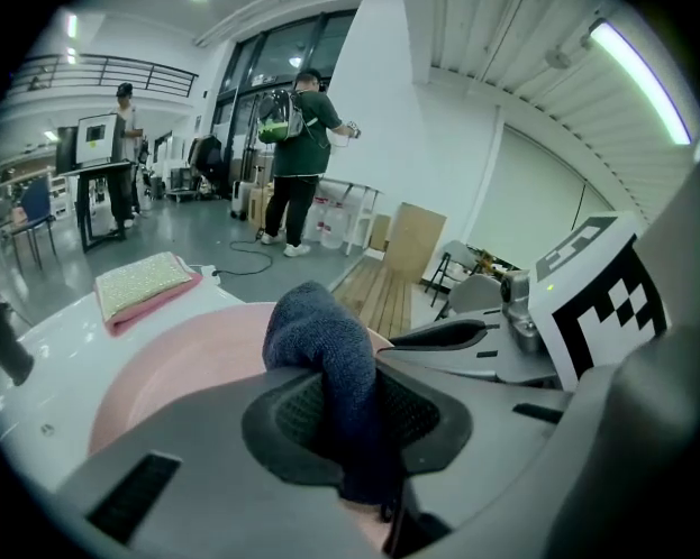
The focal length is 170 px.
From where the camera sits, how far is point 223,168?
2.892 m

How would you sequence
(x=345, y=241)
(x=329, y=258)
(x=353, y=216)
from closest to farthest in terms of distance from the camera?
(x=329, y=258), (x=353, y=216), (x=345, y=241)

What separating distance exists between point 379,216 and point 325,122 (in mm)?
1378

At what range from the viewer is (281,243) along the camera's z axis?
1.730 m

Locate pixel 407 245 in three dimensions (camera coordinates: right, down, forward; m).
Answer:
(0.784, -0.469, 2.242)

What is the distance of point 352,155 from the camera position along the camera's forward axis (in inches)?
79.55

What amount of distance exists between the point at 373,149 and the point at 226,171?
11.097 feet

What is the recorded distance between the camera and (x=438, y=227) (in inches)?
80.25

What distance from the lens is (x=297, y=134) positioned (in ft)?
3.334

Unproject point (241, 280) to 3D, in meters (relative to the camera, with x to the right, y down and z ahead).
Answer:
(-0.713, 0.006, 1.010)

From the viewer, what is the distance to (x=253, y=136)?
2.556m

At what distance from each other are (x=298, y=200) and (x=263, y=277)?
2.295ft

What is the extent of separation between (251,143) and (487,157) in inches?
161.81

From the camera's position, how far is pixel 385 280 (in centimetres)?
191.2

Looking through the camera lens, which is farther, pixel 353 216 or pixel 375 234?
pixel 375 234

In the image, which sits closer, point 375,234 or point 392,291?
point 392,291

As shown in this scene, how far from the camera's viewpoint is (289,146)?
3.571 feet
